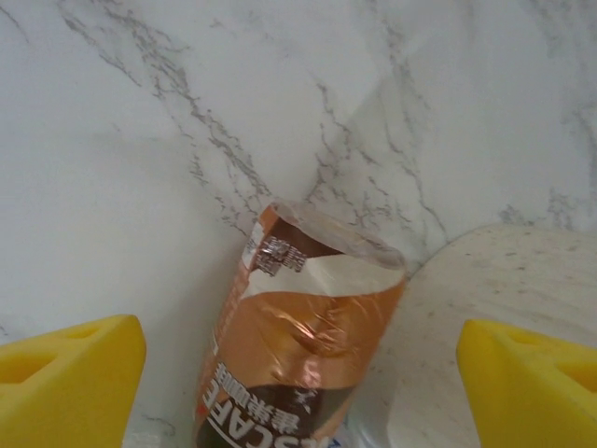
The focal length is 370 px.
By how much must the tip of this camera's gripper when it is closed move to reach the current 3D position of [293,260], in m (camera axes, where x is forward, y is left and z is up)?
(0.020, 0.002, 0.018)

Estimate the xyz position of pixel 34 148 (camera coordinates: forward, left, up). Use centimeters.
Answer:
(11.9, 8.6, 2.4)

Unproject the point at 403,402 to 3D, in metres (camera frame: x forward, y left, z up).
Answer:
(0.169, -0.049, -0.084)

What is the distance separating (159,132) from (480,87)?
0.179 m

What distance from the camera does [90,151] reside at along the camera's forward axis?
0.415ft

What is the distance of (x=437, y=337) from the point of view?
0.170 metres

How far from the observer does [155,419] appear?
6.04 inches

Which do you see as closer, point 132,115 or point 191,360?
point 132,115

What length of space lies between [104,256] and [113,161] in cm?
3.5

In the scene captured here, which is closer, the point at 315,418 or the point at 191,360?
the point at 315,418

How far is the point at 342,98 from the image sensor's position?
0.168 metres

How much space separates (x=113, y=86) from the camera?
126 millimetres

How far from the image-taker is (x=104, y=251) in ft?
0.439

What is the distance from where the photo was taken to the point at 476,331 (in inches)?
3.39

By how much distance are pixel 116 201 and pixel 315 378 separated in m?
0.094

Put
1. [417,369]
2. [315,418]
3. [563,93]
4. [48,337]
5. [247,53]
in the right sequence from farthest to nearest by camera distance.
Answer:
[563,93] > [417,369] > [247,53] > [315,418] > [48,337]

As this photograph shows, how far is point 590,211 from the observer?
287 mm

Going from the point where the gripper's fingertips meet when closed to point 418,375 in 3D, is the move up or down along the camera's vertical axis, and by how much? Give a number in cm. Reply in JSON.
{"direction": "down", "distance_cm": 4.1}

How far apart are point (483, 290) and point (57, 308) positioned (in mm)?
179

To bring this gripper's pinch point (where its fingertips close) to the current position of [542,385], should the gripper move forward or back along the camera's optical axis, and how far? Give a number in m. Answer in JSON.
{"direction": "back", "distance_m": 0.032}

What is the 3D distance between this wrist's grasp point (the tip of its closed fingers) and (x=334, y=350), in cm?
2.4

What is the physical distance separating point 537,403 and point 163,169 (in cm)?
13.0

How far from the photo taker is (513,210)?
24.1 cm

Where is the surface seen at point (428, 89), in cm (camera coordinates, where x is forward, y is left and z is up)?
(19.1, -6.9, 7.0)

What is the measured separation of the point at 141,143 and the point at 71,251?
0.046 m

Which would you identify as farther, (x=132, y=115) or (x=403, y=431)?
(x=403, y=431)

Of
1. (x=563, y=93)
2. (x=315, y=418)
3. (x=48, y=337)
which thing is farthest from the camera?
(x=563, y=93)
